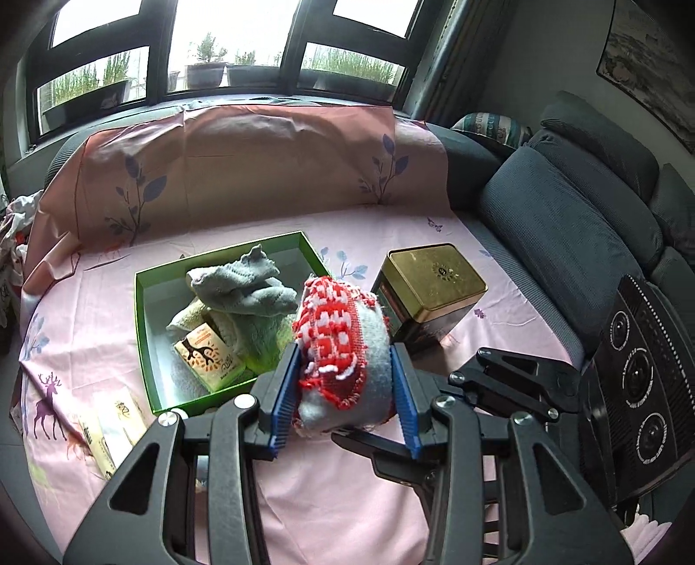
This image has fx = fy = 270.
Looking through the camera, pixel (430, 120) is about 109.0 centimeters away.
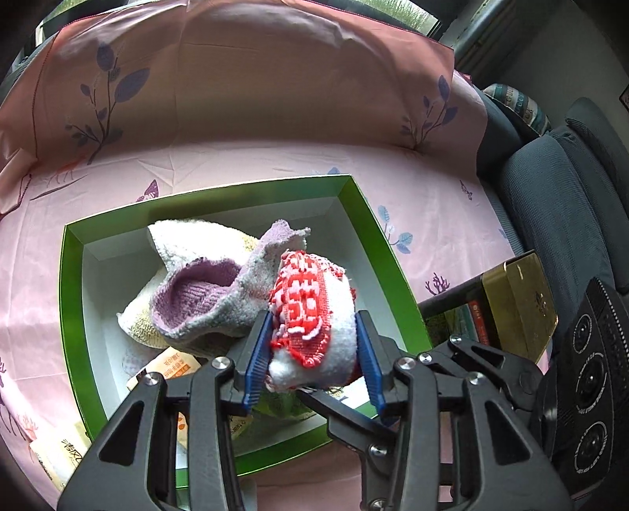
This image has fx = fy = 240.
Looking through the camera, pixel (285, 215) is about 24.8 centimeters away.
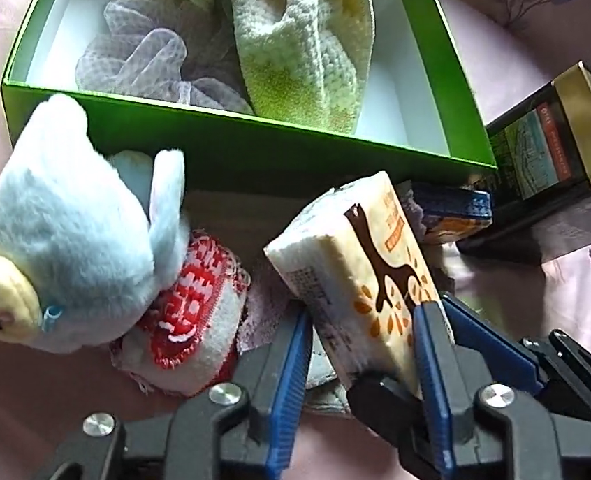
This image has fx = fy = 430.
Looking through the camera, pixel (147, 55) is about 18.7 centimeters away.
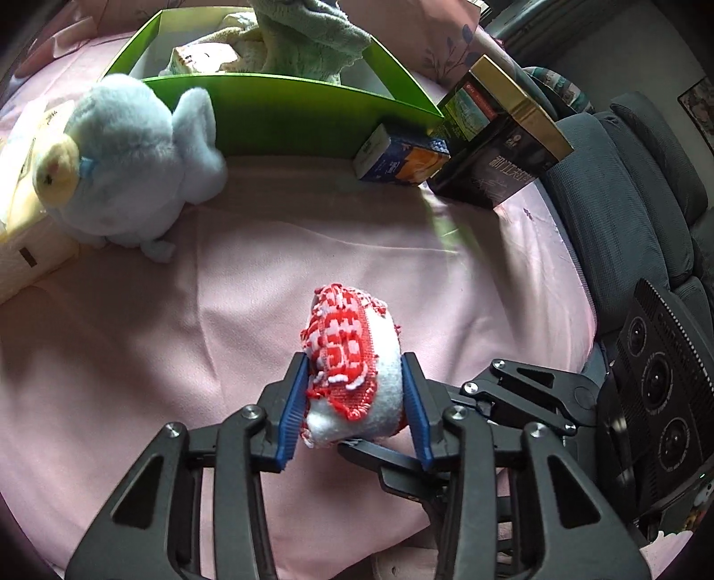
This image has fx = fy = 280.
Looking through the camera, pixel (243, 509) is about 4.0 centimeters away.
